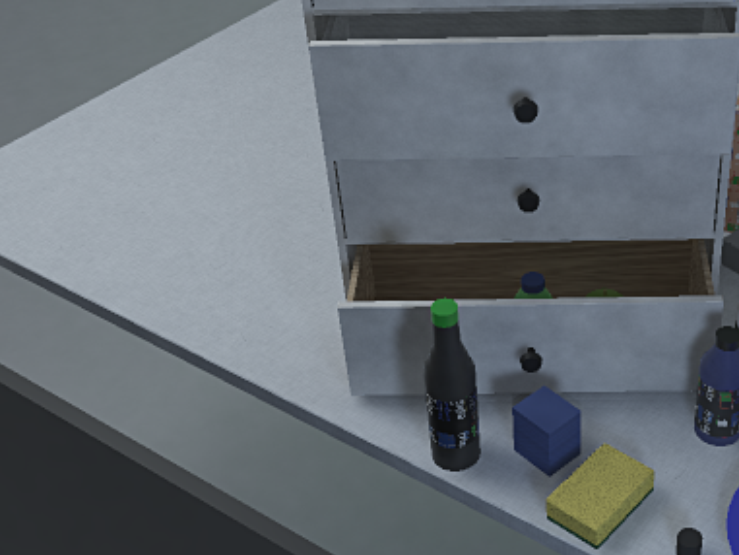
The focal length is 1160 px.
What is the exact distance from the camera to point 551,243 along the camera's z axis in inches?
62.00

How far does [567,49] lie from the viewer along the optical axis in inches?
48.39

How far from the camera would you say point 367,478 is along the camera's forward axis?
2.59 metres

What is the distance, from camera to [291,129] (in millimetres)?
2074

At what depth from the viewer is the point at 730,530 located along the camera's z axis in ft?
4.11

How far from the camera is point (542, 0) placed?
126.0 cm

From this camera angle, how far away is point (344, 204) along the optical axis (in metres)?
1.46

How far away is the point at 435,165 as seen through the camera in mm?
1409

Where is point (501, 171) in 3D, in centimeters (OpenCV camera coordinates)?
(15.9, -12.8, 140.3)

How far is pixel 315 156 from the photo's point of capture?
1996 mm
